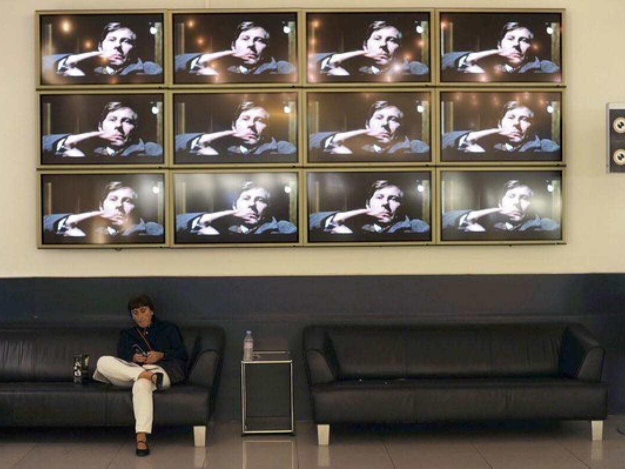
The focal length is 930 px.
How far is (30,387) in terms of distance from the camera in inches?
255

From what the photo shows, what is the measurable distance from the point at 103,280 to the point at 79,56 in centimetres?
172

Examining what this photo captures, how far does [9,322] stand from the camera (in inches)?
285

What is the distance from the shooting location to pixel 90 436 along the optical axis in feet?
21.9

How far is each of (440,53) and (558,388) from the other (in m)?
2.65

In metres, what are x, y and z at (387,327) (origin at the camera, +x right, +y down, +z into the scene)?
(0.58, 0.71, 7.16)

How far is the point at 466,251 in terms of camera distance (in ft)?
24.0

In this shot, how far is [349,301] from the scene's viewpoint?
7265mm

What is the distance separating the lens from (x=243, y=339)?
7229mm

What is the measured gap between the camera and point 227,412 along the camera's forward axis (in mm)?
7212

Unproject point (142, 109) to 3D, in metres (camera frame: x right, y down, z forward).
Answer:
(-1.30, -0.96, 7.13)

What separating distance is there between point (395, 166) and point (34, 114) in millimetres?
2820

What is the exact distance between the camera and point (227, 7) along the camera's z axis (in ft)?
23.7

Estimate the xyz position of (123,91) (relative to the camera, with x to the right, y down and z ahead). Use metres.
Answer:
(-1.44, -1.09, 7.12)

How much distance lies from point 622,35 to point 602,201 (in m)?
1.31

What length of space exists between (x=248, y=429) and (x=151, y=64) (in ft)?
9.36

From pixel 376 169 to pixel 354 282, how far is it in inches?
35.1

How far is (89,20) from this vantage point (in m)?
7.11
